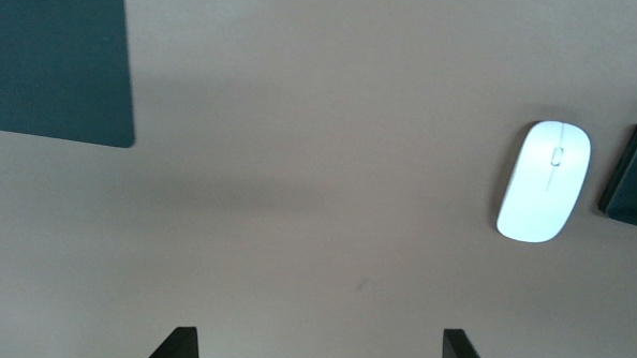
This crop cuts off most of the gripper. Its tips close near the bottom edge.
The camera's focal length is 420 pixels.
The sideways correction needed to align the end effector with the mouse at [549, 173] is 18.0 centimeters to the right.
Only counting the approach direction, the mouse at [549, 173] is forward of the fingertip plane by 18.9 centimeters.
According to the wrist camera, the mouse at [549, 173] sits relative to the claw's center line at 6.4 centimeters up.
